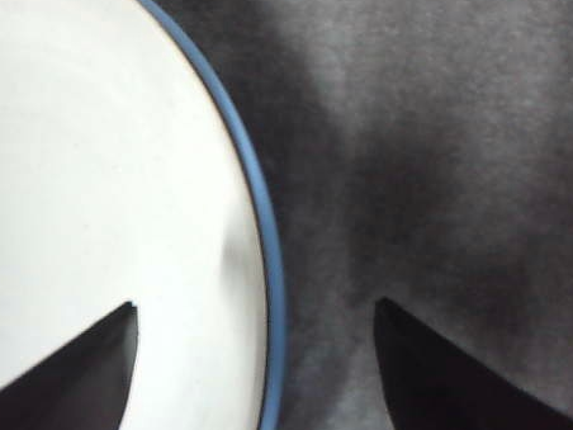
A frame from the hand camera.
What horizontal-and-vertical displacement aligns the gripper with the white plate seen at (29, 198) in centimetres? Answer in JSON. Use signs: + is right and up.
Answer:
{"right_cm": -7.0, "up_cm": 0.4}
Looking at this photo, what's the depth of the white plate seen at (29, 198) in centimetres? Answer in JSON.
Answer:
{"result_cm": 17.6}
